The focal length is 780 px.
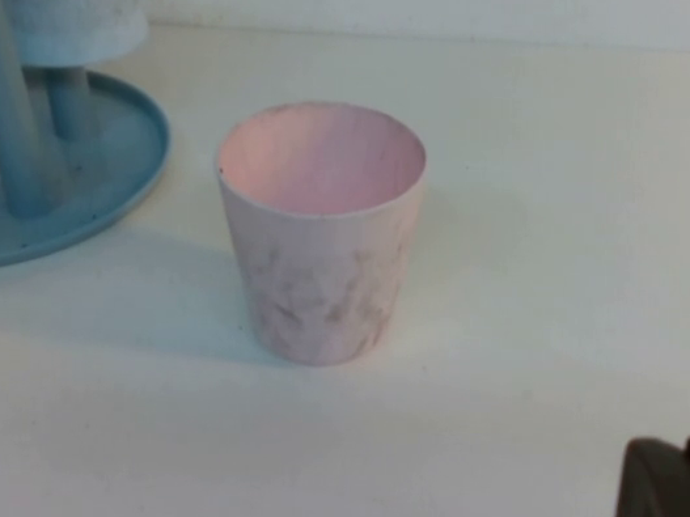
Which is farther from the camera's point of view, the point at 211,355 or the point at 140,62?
the point at 140,62

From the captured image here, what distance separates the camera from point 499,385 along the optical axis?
12.12 inches

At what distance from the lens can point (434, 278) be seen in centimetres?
35.0

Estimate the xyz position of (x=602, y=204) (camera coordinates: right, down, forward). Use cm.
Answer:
(13.2, -2.7, 40.3)

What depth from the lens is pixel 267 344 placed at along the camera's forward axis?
12.63 inches

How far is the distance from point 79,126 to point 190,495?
0.233m

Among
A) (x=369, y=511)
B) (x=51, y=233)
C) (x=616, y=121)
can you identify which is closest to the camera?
(x=369, y=511)

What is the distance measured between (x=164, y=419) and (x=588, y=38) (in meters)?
0.408

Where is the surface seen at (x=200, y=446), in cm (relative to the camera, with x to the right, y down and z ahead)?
(-5.1, 6.6, 27.7)

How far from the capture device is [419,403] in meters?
0.297

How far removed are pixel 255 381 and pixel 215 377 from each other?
1.6cm

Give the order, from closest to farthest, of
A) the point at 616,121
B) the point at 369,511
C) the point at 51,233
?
the point at 369,511 → the point at 51,233 → the point at 616,121

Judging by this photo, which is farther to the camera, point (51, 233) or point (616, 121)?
point (616, 121)

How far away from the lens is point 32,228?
14.45 inches

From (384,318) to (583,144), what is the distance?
191mm

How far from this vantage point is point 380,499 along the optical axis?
10.49 inches

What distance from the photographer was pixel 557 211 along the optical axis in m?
0.395

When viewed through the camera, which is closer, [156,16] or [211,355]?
[211,355]

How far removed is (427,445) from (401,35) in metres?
0.342

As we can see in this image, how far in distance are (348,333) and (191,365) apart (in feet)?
0.205

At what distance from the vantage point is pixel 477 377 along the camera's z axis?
12.20 inches

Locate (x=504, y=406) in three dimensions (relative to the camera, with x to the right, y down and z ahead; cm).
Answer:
(6.1, 5.7, 30.0)

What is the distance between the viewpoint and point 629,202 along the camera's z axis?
0.407m
